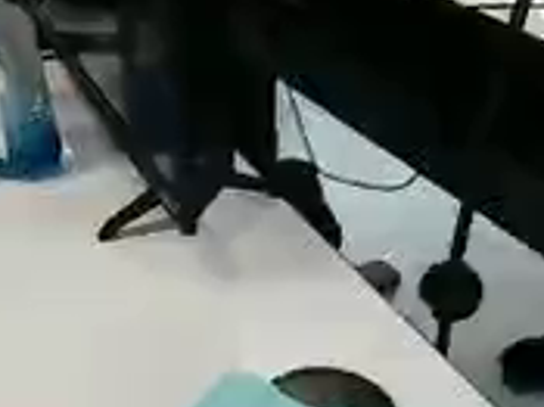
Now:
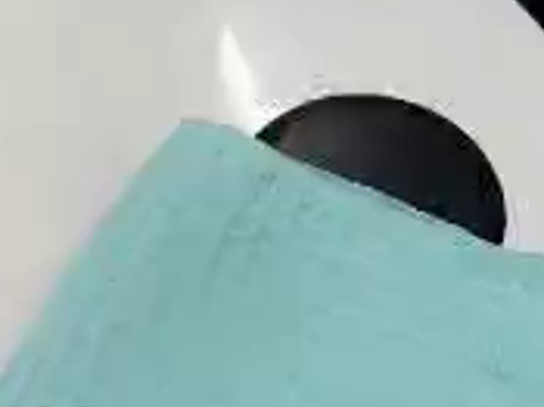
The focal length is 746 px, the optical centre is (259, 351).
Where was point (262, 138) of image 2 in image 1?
[271, 381]
